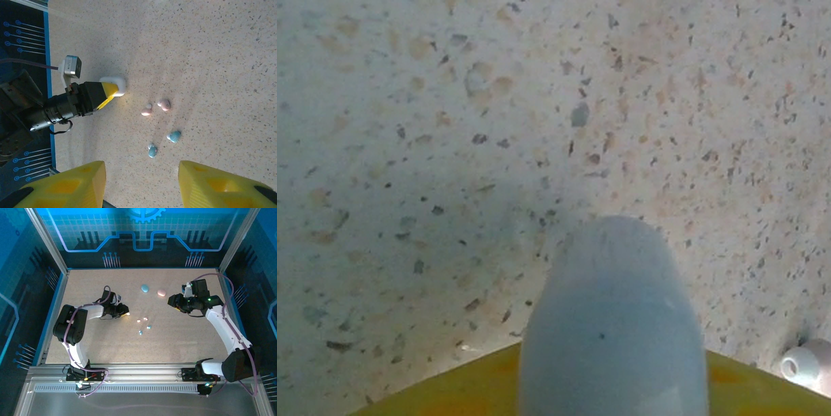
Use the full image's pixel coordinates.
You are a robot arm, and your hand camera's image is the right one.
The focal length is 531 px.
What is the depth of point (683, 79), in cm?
12.5
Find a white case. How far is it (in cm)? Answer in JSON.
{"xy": [613, 360], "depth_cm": 5.1}
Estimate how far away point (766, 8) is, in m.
0.141
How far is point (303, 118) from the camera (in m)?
0.074
